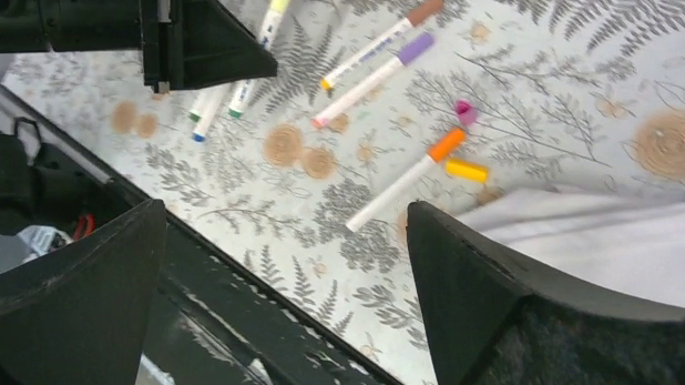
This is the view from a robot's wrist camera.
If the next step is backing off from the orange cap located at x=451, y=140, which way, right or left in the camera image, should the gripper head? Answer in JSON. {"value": "left"}
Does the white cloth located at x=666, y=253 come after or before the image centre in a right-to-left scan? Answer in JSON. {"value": "before"}
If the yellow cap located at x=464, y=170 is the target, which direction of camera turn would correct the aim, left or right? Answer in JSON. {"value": "right"}
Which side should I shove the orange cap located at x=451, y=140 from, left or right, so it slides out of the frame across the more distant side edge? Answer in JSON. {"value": "right"}
